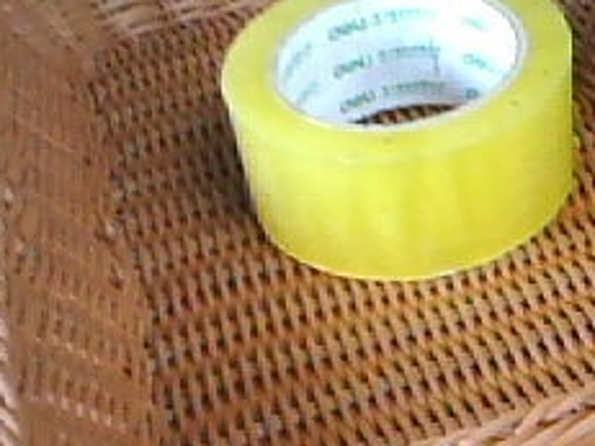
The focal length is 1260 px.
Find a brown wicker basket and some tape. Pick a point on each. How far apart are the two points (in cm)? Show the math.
Brown wicker basket: pixel (186, 403), depth ~ 36.6 cm
Tape: pixel (410, 199), depth ~ 37.0 cm
Difference in the image plane ~ 8.8 cm
Depth difference = 37.0 - 36.6 = 0.4 cm
Total distance = sqrt(difference in the image plane**2 + depth difference**2) = sqrt(8.8**2 + 0.4**2) = 8.8 cm
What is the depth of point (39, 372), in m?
0.323
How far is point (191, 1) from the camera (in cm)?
51.3
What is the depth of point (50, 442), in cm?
30.5
